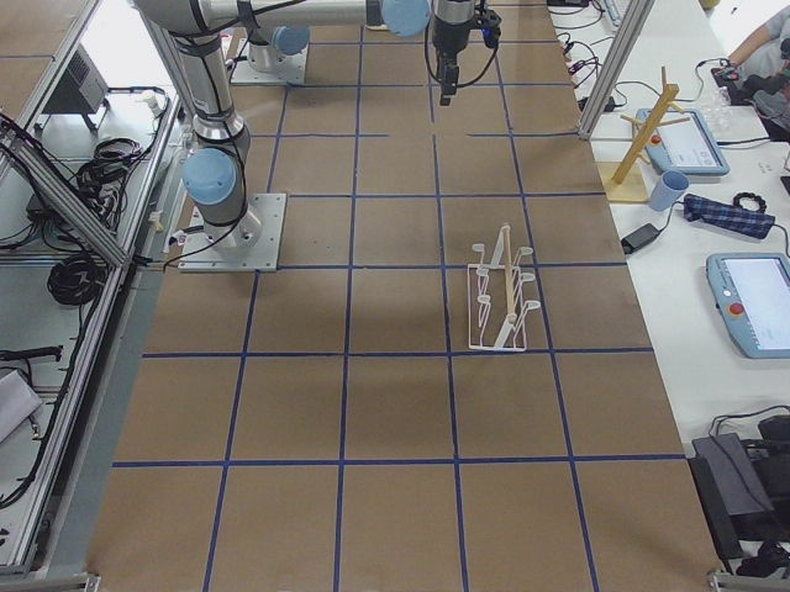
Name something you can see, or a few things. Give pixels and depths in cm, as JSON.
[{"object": "wooden mug tree", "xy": [623, 180], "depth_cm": 139.7}, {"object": "black power adapter", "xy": [647, 232], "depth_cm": 129.4}, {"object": "white wire cup rack", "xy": [498, 308], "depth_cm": 110.9}, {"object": "blue plaid pouch", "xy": [747, 215], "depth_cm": 129.6}, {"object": "blue cup on desk", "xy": [672, 184], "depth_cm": 130.6}]
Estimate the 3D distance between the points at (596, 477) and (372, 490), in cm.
45.7
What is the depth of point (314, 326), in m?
1.097
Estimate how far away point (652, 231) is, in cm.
130.1
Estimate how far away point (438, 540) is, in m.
0.872
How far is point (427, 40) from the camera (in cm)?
87.2
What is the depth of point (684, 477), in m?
0.920
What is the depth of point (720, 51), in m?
1.751
